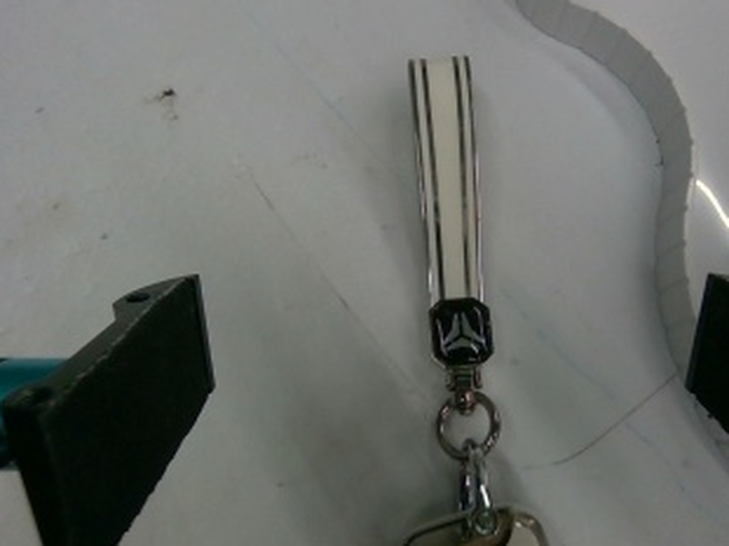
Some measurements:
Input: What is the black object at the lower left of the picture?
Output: It is one of the gripper's fingers.
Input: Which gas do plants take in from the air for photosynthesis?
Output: Carbon dioxide
Input: Judging from the image, how far is the keychain at pixel 448,205 from the surface at 690,263? A rough figure will do.
Output: They're about 64 millimetres apart.
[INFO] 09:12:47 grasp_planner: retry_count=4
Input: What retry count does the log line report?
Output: The log line reports a retry count of 4.
Input: Depth to the keychain at pixel 448,205, please. A rough figure will do.
Output: 136 millimetres, roughly.
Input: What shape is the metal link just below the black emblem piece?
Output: A round ring
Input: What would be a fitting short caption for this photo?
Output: Striped keychain on a white surface
